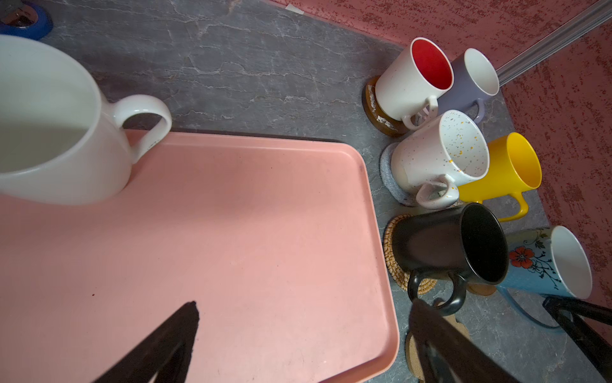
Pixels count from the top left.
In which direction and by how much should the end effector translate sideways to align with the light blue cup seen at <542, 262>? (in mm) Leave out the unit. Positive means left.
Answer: -288
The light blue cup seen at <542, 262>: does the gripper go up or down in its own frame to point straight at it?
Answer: down
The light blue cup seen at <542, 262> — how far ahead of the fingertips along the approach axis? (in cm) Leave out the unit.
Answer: 12.9
